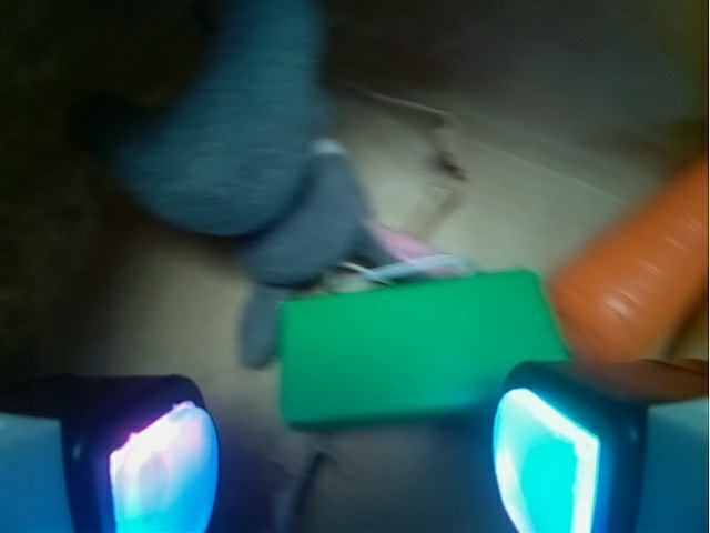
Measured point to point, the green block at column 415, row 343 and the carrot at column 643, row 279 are two inches apart.
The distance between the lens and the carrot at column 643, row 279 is three inches.
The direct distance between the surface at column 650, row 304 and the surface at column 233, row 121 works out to four inches.
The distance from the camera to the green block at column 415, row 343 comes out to three inches.
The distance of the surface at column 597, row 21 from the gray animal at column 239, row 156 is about four inches.
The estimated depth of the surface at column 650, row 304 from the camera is three inches.
